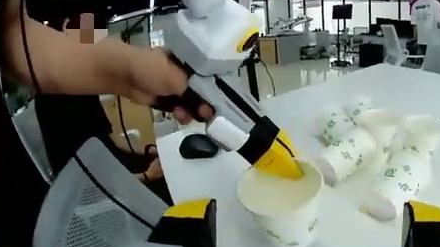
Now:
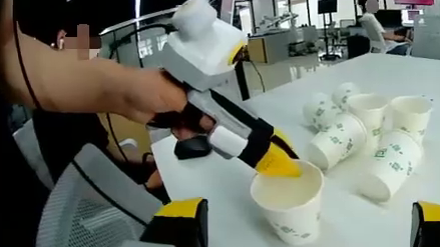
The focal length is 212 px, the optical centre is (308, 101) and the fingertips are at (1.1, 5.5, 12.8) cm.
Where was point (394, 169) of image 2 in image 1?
[402, 190]
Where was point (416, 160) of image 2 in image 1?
[424, 181]
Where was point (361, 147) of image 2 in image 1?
[370, 163]
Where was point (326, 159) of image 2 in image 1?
[334, 174]
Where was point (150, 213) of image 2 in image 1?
[156, 214]
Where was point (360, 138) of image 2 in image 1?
[370, 154]
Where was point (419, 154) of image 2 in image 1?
[427, 175]
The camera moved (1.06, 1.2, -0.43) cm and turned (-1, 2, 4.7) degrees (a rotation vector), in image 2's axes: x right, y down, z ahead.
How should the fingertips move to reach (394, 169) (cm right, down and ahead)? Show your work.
Match in image 1: (402, 190)
Lens distortion: too large to triangulate
Depth: about 23.4 cm
Right of the camera: about 10.6 cm
Down from the camera: about 8.4 cm
Offset = (right, down, depth) - fingertips = (10.6, 8.4, 23.4) - (1.1, 5.5, 12.8) = (9.5, 2.9, 10.6) cm
Is that point where the fingertips would close? no
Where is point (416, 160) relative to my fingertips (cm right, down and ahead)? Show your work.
Match in image 1: (424, 181)
Lens distortion: too large to triangulate
Depth: about 25.3 cm
Right of the camera: about 14.7 cm
Down from the camera: about 8.0 cm
Offset = (right, down, depth) - fingertips = (14.7, 8.0, 25.3) - (1.1, 5.5, 12.8) = (13.6, 2.5, 12.5) cm
Is that point where the fingertips would close? no
